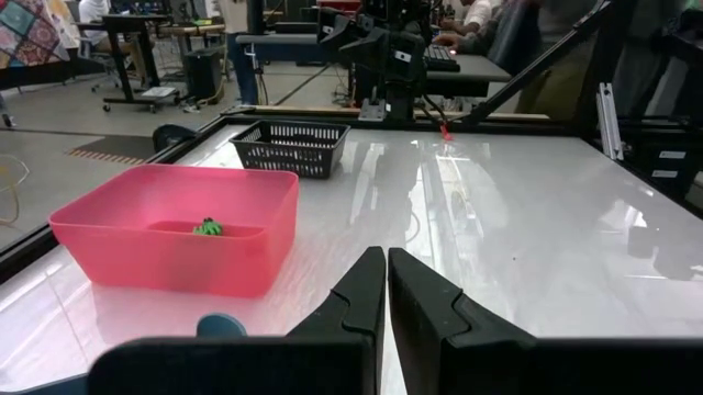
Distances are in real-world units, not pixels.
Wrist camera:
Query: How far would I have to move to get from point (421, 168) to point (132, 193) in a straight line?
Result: 38.6 cm
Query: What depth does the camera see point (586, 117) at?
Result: 67.7 cm
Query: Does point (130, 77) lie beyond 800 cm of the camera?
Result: no
